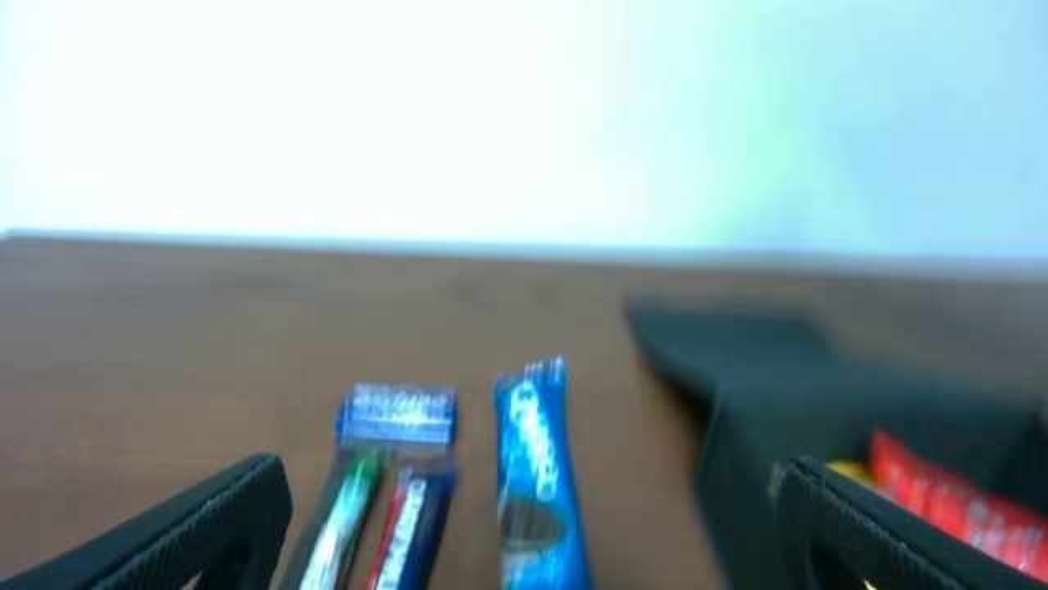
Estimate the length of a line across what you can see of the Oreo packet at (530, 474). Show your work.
Physical size: about 4.1 cm
Endpoints: (497, 476), (571, 473)
Size in pixels = sqrt((571 - 497)^2 + (476 - 473)^2) = 74 px
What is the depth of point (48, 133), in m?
0.578
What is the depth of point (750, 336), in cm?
50.0
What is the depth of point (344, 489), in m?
0.299
